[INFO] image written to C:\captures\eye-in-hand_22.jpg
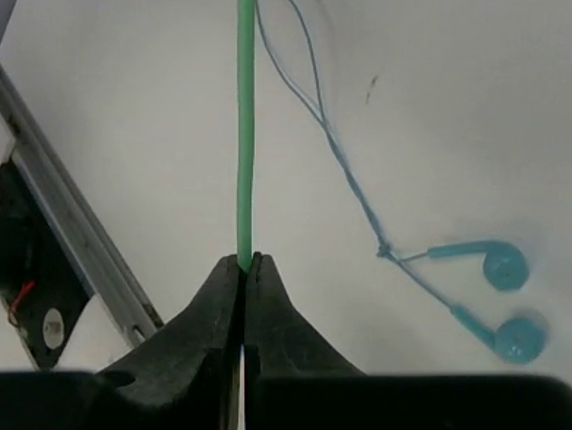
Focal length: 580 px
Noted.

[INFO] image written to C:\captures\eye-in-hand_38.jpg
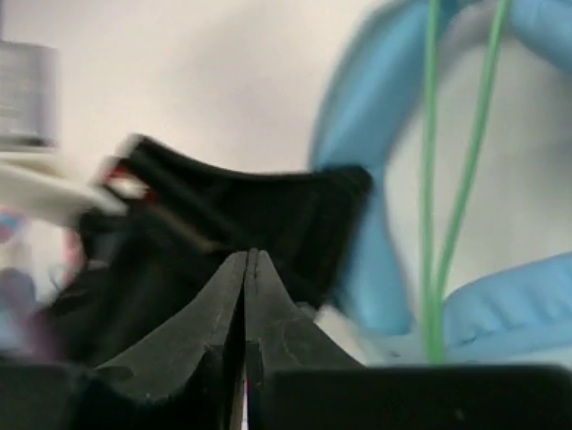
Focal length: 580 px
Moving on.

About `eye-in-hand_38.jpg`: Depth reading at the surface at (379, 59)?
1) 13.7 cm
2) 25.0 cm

2

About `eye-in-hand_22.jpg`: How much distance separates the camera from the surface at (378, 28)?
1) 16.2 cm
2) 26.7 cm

2

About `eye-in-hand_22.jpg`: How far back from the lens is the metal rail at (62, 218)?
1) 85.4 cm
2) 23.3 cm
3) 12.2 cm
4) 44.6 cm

4

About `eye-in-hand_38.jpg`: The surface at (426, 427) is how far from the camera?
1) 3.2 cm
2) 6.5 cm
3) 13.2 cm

1

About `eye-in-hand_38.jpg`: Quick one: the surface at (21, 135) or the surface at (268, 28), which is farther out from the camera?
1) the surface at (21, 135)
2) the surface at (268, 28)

2

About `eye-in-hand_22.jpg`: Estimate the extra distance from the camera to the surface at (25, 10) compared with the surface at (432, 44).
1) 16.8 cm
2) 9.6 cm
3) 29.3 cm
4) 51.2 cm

3

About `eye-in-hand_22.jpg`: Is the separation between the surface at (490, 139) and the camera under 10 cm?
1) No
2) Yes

1

